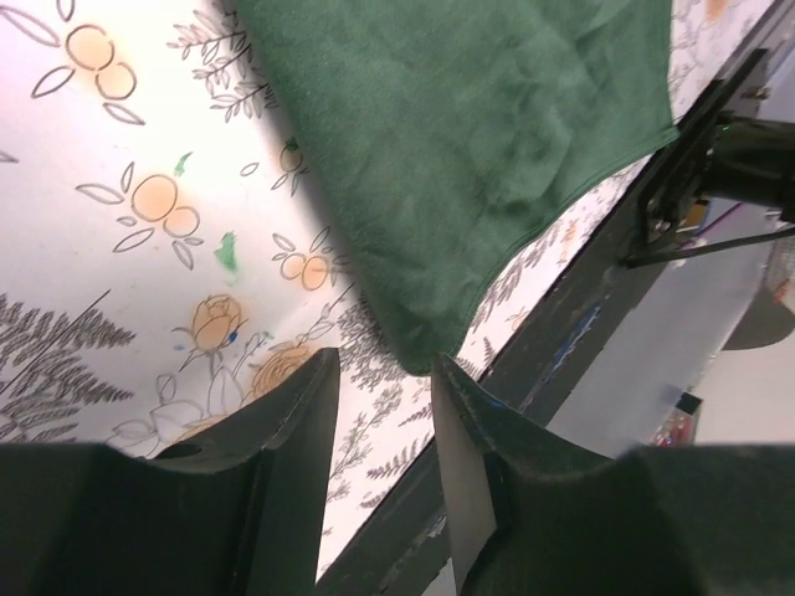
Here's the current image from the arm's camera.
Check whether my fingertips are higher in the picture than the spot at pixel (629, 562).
Yes.

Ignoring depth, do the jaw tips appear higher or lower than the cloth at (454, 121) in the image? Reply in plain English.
The jaw tips are lower in the image.

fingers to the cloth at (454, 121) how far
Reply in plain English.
The gap from the gripper tips to the cloth at (454, 121) is around 10.3 cm.

